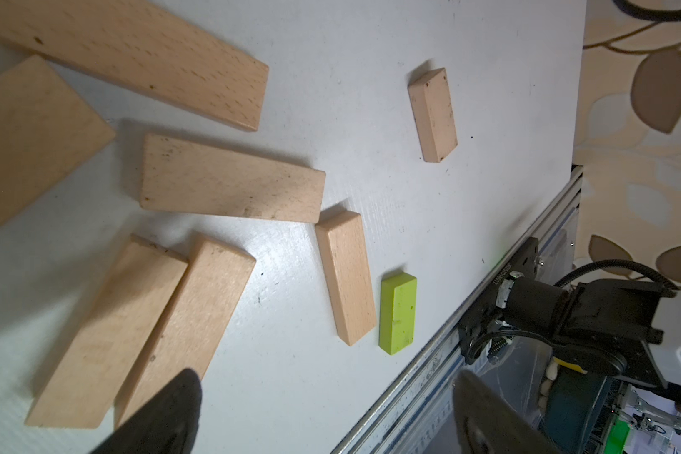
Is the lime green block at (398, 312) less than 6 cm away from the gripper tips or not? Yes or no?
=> no
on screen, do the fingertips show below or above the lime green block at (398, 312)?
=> The fingertips appear below the lime green block at (398, 312) in the image.
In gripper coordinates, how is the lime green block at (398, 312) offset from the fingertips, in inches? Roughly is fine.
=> Move 2 in right, 3 in down and 4 in forward.
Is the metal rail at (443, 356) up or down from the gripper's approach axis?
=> For pointing at the metal rail at (443, 356), the required vertical shift in the gripper's own frame is down.
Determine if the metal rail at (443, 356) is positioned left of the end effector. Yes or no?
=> no
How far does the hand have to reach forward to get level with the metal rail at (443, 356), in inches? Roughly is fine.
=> 6 in in the pointing direction.
